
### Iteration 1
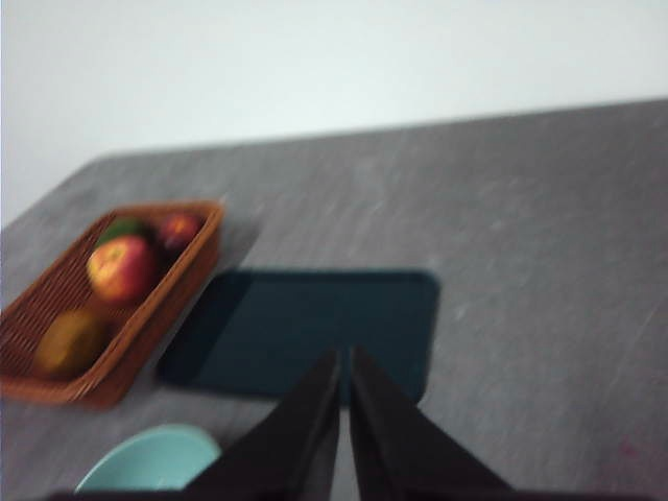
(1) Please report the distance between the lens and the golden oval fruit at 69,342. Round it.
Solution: 47 centimetres
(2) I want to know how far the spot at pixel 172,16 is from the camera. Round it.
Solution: 76 centimetres
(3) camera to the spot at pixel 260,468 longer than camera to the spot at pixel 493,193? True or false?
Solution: false
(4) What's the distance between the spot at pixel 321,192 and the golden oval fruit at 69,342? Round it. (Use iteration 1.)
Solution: 36 centimetres
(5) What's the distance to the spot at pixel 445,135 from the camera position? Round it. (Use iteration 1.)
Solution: 71 centimetres

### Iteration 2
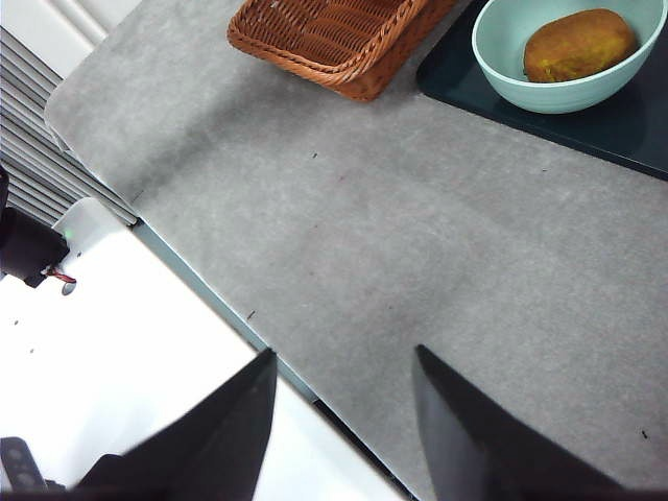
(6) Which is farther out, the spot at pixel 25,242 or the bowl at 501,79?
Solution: the spot at pixel 25,242
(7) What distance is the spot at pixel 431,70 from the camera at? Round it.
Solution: 42 centimetres

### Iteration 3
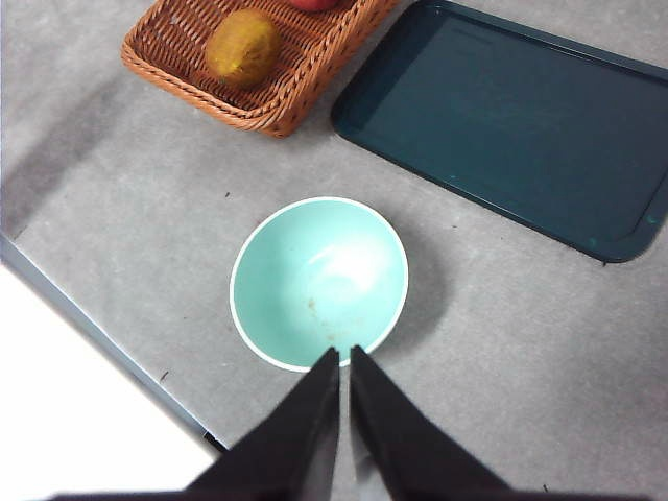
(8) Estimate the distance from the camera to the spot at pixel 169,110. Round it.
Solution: 47 centimetres
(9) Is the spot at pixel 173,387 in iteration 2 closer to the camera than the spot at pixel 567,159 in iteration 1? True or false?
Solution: true
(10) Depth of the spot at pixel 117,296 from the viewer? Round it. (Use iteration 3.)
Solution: 40 centimetres
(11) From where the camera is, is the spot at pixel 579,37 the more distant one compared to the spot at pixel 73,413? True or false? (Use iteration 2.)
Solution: false
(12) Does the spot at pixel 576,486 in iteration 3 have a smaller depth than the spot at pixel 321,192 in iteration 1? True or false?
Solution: true
